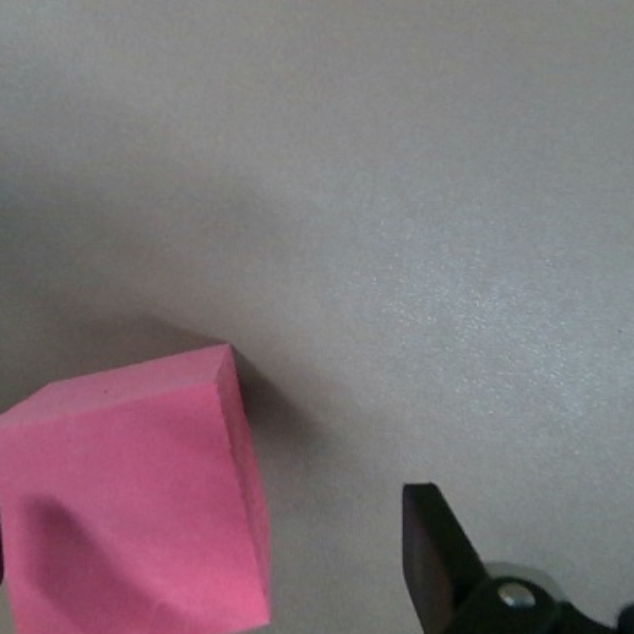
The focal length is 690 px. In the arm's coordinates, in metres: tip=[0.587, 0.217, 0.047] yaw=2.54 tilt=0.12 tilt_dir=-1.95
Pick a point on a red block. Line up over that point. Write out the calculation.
Red block: at (133, 528)
Where the gripper would land: (202, 495)
Offset right in the picture ≈ -0.015 m
Offset up in the picture ≈ -0.006 m
Picture right, in the arm's axes = (cos(yaw), sin(yaw)) = (cos(2.54), sin(2.54)) = (-0.824, 0.566)
Picture up, in the arm's axes = (-sin(yaw), cos(yaw)) = (-0.566, -0.824)
Move = offset right × picture right + offset up × picture up = -0.015 × (-0.824, 0.566) + (-0.006) × (-0.566, -0.824) = (0.016, -0.004) m
New position = tip + move = (0.587, 0.217) + (0.016, -0.004) = (0.603, 0.213) m
Length of the move = √(0.016² + (-0.004)²) = 0.016 m
Lined up before moving (within 0.02 m)? 0.016 < 0.02, so yes
